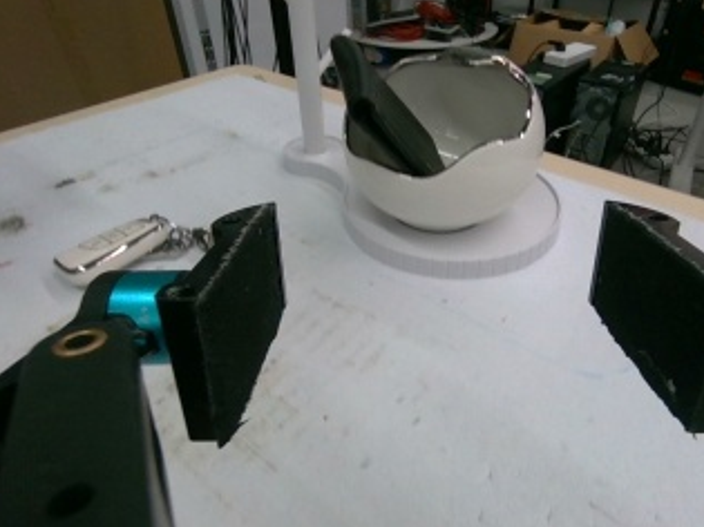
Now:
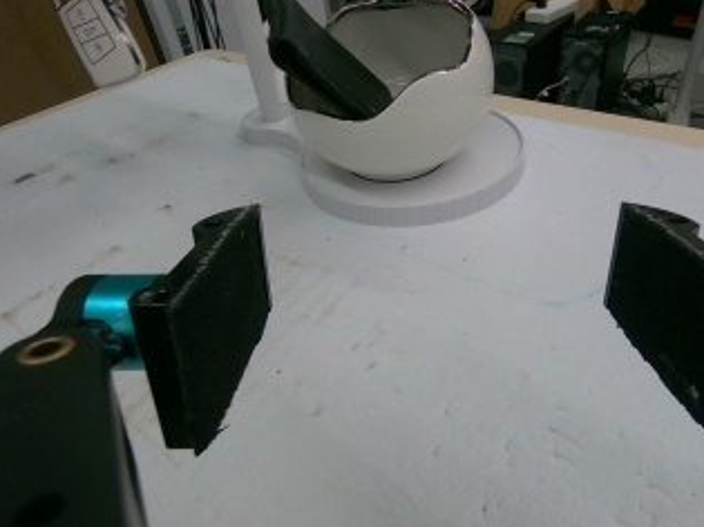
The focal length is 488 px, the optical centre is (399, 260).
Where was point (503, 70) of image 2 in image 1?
hidden
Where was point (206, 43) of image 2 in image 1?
[233, 53]
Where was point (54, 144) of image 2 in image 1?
[94, 149]
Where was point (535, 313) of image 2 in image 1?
[572, 383]
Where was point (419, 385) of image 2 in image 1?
[462, 446]
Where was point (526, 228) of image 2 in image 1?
[562, 293]
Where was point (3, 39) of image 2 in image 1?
[28, 23]
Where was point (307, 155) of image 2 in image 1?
[350, 194]
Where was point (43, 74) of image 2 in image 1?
[63, 61]
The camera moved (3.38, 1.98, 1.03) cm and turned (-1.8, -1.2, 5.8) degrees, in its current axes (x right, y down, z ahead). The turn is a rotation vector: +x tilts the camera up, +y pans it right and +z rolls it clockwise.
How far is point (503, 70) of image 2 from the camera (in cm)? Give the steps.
Same point in image 1: hidden, so can't triangulate
Depth by eye ≈ 150.7 cm
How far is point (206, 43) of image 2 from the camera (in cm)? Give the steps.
Same point in image 1: (233, 53)
Lens distortion: small
Corrected for the turn = (233, 53) rotated by (1.8, 1.2, -5.8) degrees = (221, 54)
Parallax in x = 221 − 206 = 15 px
Pixels from centre = 221 − 399 = -178 px
Depth = (focal length × move right − pixels from centre × move ahead) / parallax = (488 × 3.38 − (-178) × 1.03) / 15 = (1649.44 − (-183.34)) / 15 = 1832.78 / 15 = 122.2 cm
